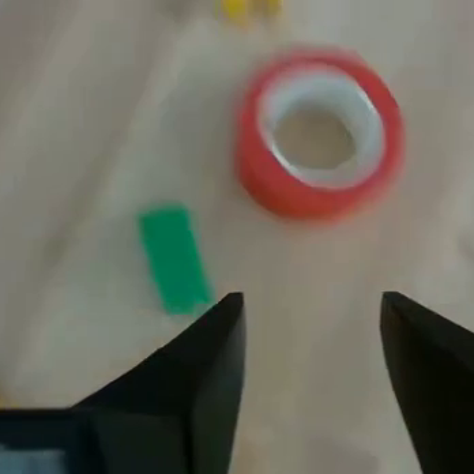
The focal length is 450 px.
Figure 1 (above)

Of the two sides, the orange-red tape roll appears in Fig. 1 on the right.
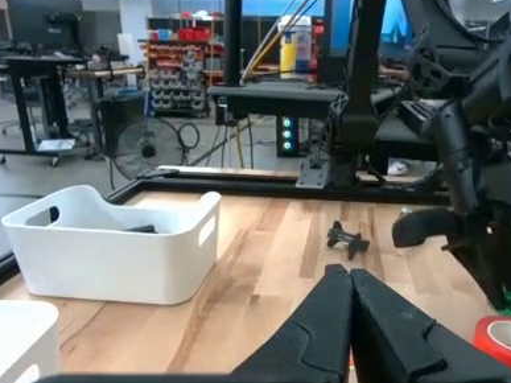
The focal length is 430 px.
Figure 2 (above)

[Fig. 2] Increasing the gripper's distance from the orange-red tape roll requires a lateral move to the left.
